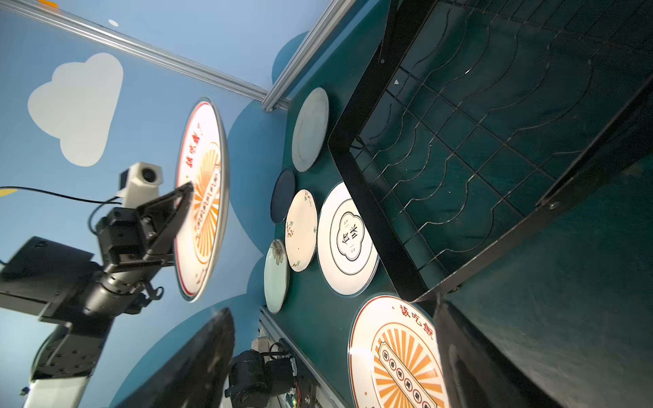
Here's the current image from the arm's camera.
1. Looking at this photo, is point [516, 259] farther from the camera than point [464, 107]? Write 1 for yes and 0 for no.
0
2. Which has the larger depth value, point [121, 165] or point [475, 35]?
Point [121, 165]
3. Based on this photo, what's the distance between point [508, 55] and point [121, 165]?
89.4 cm
4. What is the distance between the camera and point [387, 385]?
31.9 cm
5. Quick one: depth of point [508, 55]?
24.7 cm
6. Could you check if point [457, 169] is closer to the camera than 12 cm? Write 1 for yes and 0 for no.
0
7. What is the direct line distance between point [464, 107] and point [475, 35]?
8.4 cm
